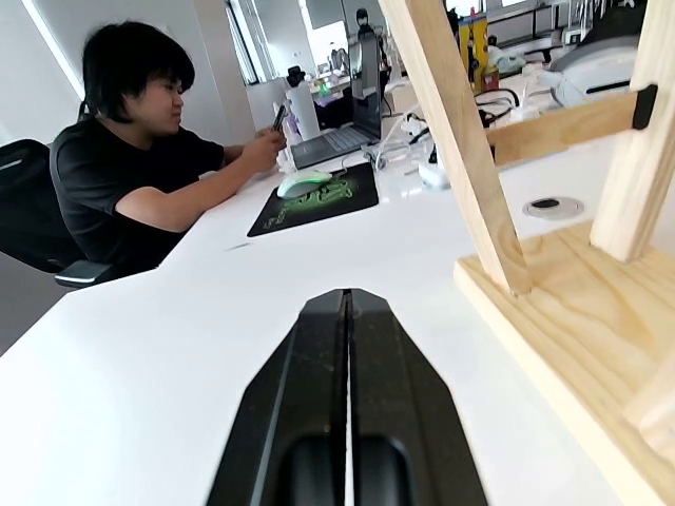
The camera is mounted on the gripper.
What's the z-distance of the seat board located at column 558, row 338 from the camera?
Answer:
19.9 centimetres.
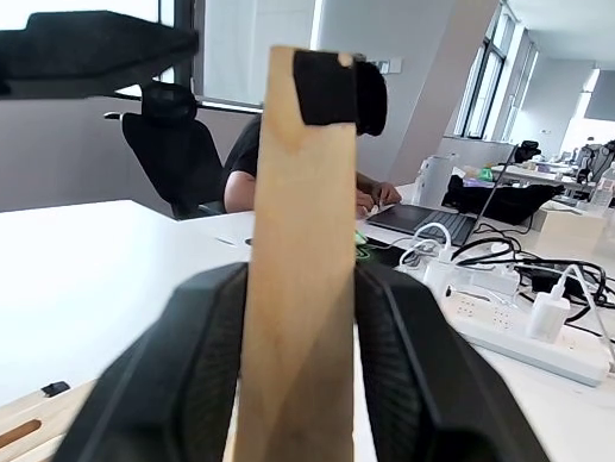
What's the z-distance of the leg located at column 303, row 317 from the camera?
Answer:
8.7 centimetres.
